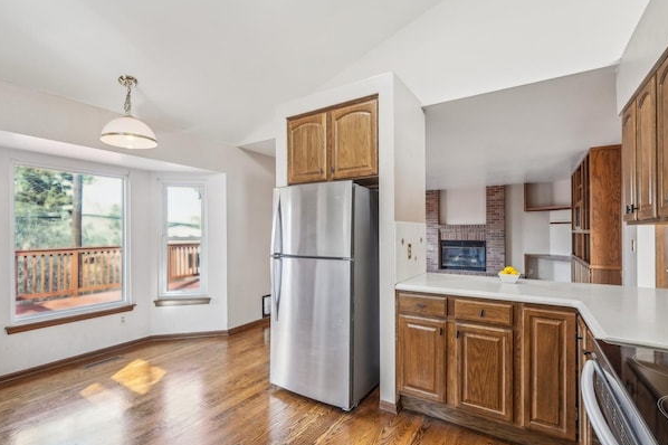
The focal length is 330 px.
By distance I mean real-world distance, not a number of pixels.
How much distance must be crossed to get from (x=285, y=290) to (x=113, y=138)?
1.73 m

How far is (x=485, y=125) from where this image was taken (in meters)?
3.39

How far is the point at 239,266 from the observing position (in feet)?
14.1

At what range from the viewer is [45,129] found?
2659 millimetres

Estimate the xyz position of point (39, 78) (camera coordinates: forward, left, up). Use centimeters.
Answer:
(251, 224, 109)

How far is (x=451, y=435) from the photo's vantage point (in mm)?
2101

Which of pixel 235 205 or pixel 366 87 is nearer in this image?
pixel 366 87

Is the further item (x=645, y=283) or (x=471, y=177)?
(x=471, y=177)

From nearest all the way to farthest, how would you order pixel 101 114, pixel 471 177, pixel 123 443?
1. pixel 123 443
2. pixel 101 114
3. pixel 471 177

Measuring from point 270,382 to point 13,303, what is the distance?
8.02 ft

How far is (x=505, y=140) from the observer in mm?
3854

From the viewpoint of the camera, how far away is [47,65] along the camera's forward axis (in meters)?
2.43

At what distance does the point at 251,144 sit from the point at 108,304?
247 centimetres

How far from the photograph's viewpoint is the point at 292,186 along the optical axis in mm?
2796

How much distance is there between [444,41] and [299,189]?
172 cm

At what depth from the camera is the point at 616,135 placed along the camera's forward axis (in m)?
3.64

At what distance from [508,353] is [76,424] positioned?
288 cm

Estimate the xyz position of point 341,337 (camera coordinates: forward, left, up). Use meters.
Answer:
(2.37, -0.05, -0.83)

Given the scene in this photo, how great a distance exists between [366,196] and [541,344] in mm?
1462

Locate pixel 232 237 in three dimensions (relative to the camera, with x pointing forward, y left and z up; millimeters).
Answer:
(4221, 1300, -195)

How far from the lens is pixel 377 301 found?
2704 millimetres

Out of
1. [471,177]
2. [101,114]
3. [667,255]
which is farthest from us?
[471,177]

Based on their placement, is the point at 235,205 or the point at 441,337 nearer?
the point at 441,337
